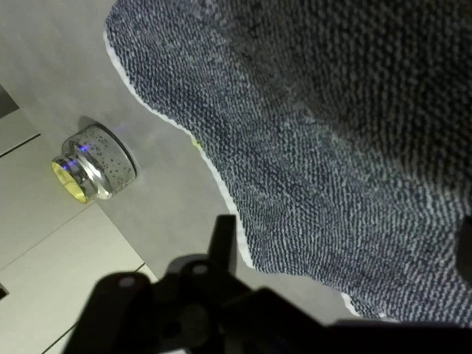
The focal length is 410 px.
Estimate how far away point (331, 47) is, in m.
0.17
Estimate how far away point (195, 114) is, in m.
0.27
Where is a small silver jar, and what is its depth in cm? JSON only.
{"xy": [99, 159], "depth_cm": 44.5}
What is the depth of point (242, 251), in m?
0.33
